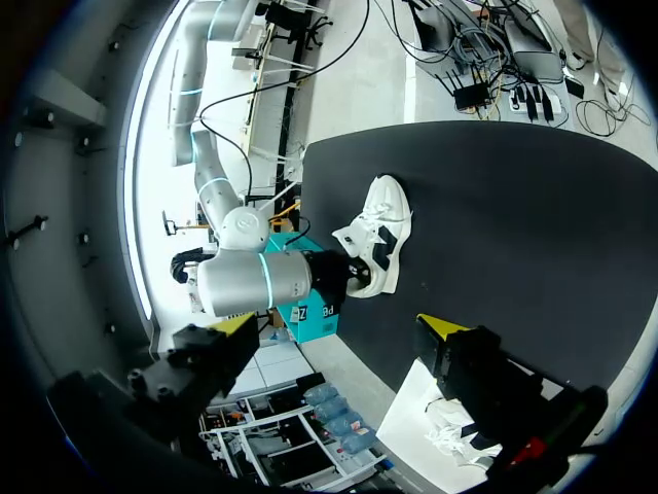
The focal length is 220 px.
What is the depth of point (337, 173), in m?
0.696
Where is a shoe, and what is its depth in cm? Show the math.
Location: (375, 237)
Edge pixels: (354, 297), (386, 175)
Apparent size = √((386 − 354)² + (297 − 175)²) = 126 px
Physical size ≈ 28.5 cm
Depth = focal length × physical size ÷ apparent size = 220 × 28.5 ÷ 126 = 49.8 cm
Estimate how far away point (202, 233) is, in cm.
287.3
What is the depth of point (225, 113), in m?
2.497
